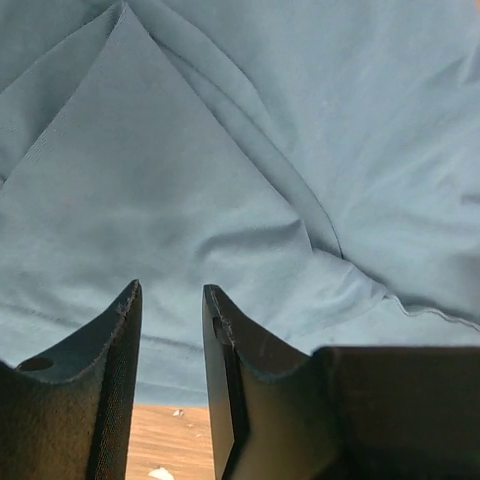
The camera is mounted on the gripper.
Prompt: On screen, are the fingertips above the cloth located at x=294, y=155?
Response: No.

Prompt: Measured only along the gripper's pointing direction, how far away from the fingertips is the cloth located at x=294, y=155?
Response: 0.057 m.

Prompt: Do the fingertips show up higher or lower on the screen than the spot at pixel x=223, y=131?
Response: Lower.

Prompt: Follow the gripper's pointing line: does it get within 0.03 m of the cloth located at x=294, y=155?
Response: No.

